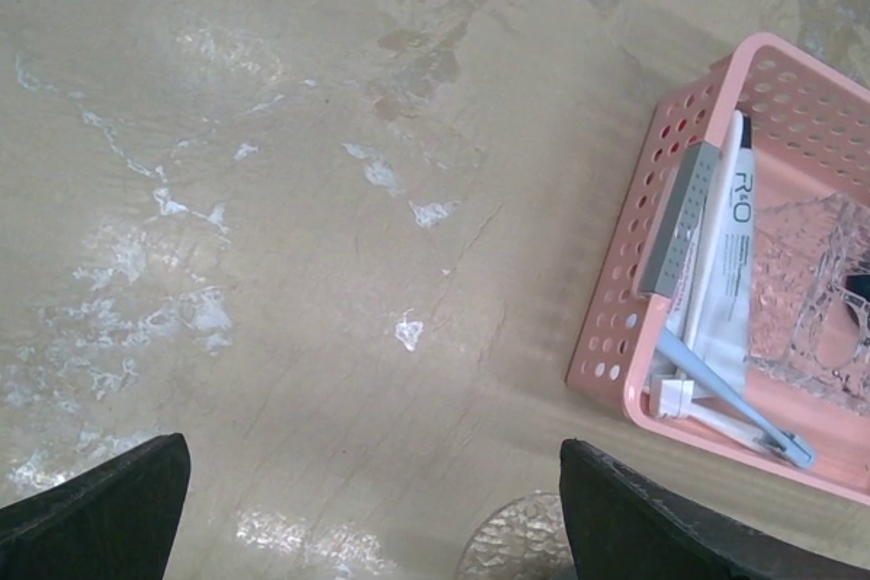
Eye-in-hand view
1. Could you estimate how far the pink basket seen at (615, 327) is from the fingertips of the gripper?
Roughly 244 millimetres.
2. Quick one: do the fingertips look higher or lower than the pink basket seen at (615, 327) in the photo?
Lower.
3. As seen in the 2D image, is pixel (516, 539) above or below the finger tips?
Below.
